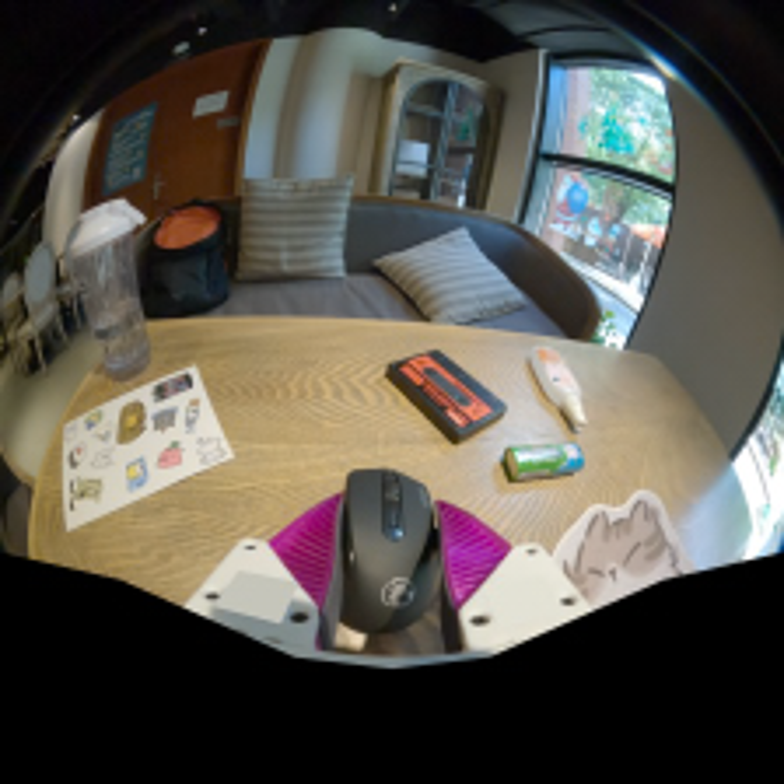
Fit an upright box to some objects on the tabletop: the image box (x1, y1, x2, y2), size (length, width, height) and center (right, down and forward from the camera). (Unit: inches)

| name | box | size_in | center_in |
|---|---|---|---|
| green battery | [504, 444, 584, 483] | [3.5, 1.2, 0.9] | [5.9, 2.8, 10.5] |

